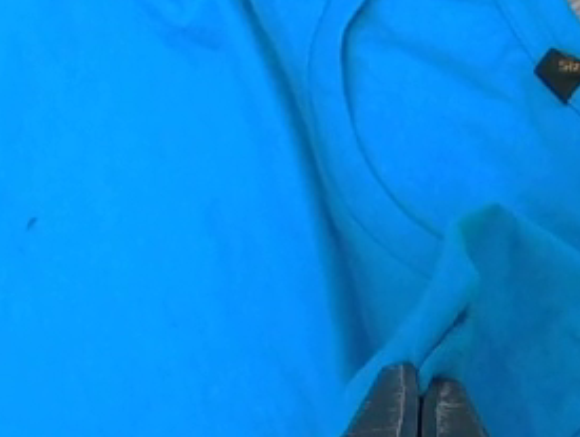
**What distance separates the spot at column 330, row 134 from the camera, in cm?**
Close to 31.1 cm.

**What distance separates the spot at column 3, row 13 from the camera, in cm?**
Close to 38.3 cm.

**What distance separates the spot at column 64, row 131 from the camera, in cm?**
Close to 36.0 cm.

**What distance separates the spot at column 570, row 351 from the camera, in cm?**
Close to 22.2 cm.

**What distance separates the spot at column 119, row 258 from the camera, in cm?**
Close to 33.9 cm.

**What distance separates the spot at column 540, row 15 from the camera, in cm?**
Close to 29.1 cm.

